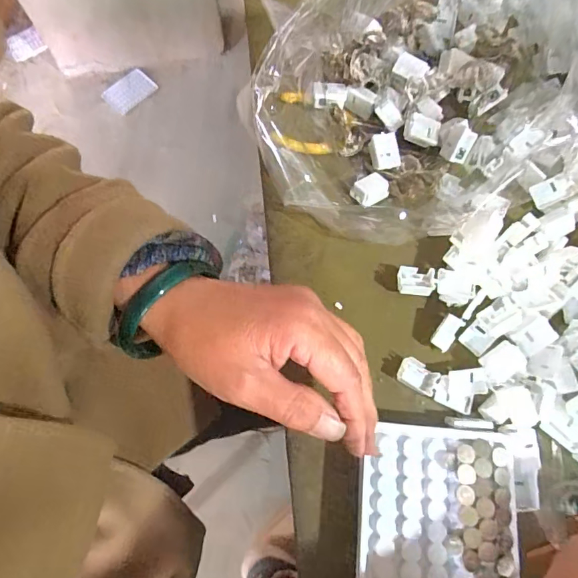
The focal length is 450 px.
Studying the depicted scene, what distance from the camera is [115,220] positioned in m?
0.255

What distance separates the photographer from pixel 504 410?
0.303 meters

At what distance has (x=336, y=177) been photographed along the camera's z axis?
14.40 inches

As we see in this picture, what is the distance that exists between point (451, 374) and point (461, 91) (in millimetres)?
228

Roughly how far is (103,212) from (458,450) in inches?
10.29

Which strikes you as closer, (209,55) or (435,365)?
(435,365)

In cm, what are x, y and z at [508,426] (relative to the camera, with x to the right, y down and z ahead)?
(14.4, 9.0, 30.0)

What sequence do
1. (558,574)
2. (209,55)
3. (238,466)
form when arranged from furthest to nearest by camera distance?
(209,55) > (238,466) > (558,574)

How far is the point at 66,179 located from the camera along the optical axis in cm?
27.6

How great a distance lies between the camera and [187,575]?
405mm

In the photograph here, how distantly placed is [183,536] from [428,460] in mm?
228

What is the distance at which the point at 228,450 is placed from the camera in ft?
3.121

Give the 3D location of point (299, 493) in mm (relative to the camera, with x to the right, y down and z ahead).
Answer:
(7, 138, 310)

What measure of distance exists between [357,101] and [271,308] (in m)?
0.227

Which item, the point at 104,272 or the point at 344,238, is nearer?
the point at 104,272

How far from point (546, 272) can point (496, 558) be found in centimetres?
19.1

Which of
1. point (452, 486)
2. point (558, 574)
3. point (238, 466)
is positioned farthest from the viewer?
point (238, 466)

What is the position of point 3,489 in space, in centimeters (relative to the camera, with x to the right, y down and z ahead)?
(-12.2, 8.5, 19.4)

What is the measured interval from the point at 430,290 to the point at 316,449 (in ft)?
0.455

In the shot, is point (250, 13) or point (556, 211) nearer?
point (556, 211)

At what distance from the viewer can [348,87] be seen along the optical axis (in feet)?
1.194

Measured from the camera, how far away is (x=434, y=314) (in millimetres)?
340

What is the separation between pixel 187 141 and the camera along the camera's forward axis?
1.382 m
